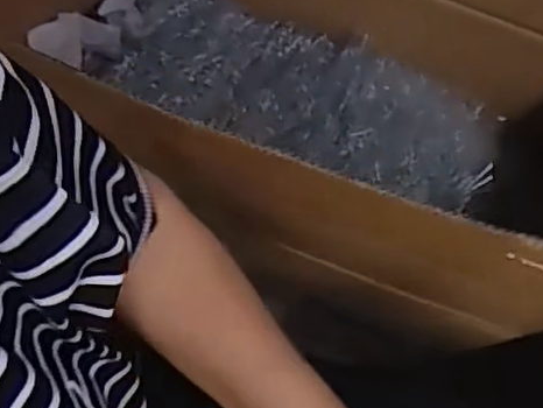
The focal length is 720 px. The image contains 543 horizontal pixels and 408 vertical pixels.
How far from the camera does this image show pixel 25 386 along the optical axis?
1.017ft

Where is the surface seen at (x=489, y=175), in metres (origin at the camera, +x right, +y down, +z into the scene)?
(0.259, -0.033, 0.827)

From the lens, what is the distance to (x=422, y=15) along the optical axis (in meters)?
0.799

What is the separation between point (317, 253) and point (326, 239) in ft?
0.127

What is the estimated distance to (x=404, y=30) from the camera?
32.97 inches

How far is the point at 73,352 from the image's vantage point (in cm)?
37.6

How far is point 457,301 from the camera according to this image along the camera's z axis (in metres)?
0.580

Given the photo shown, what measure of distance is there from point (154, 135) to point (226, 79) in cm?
32.3

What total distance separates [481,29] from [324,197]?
382 millimetres

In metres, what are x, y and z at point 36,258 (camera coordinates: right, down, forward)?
(-0.087, 0.019, 0.291)

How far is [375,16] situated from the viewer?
0.834m

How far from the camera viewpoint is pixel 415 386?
636 millimetres

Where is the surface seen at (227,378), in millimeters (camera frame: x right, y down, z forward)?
(-23, 97, 424)

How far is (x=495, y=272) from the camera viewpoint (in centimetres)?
50.5

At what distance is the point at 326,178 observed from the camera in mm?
499

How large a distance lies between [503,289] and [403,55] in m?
0.435

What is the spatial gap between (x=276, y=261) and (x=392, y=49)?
35.7cm
